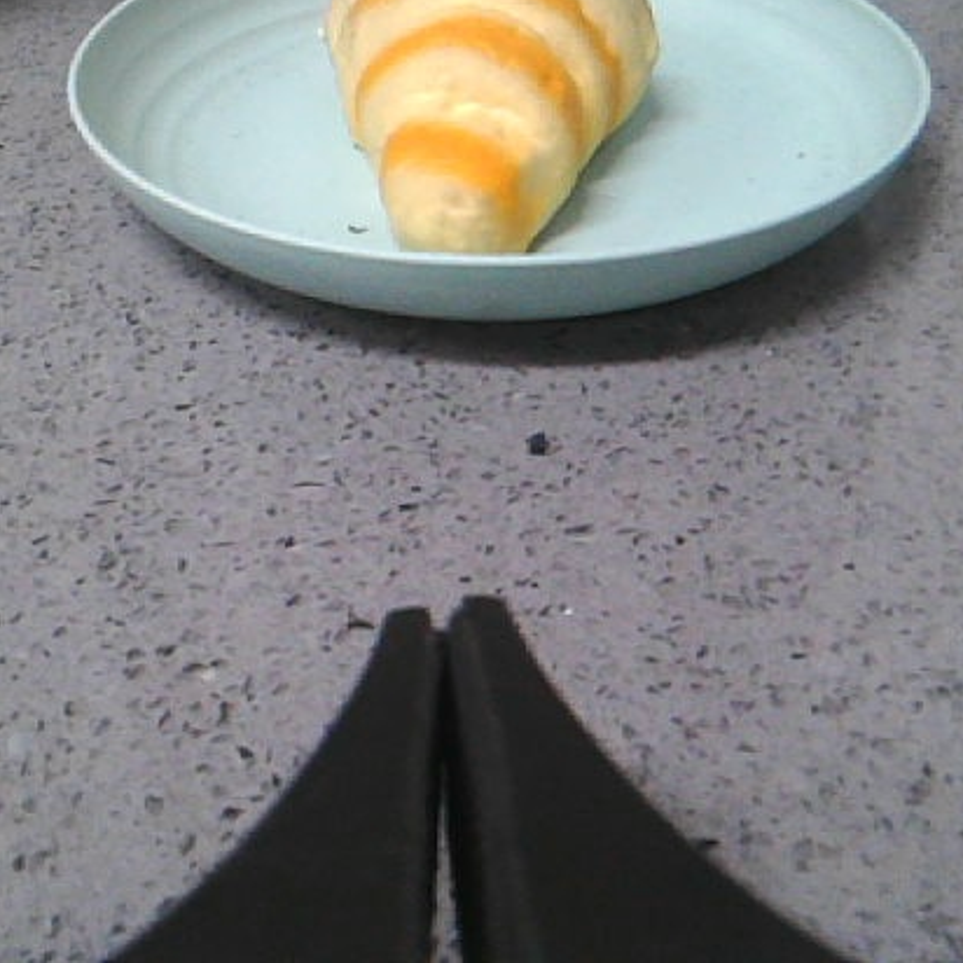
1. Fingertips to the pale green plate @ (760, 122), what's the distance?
about 8.7 inches
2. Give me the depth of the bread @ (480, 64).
about 9.8 inches
